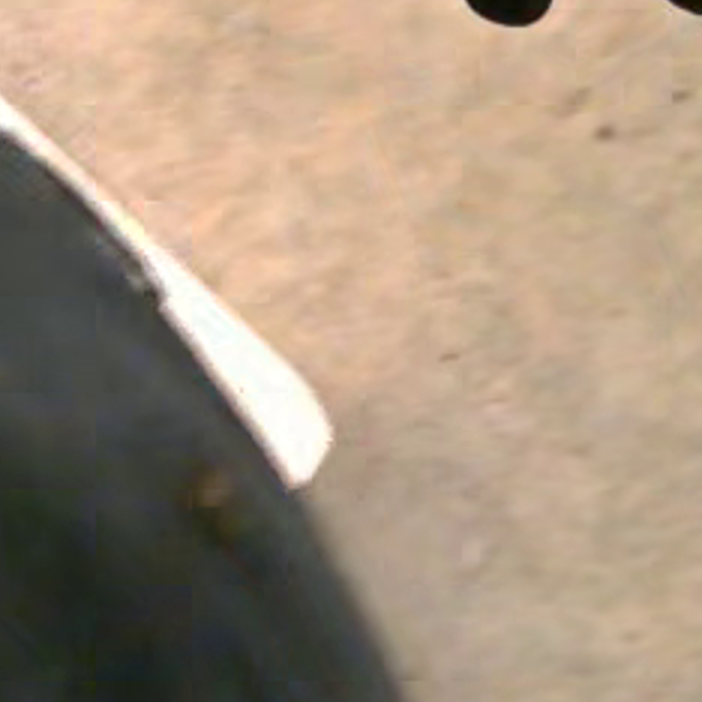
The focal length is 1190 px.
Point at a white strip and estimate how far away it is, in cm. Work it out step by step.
Location: (271, 394)
Opposite edges: (18, 111), (321, 460)
Size in the image = √((321 − 18)² + (460 − 111)²) = 462 px
Physical size ≈ 25.0 cm
Depth = focal length × physical size / size in the image = 1190 × 25.0 / 462 = 64.4 cm
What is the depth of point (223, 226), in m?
0.634
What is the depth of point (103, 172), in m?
0.631
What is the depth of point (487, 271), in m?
0.626
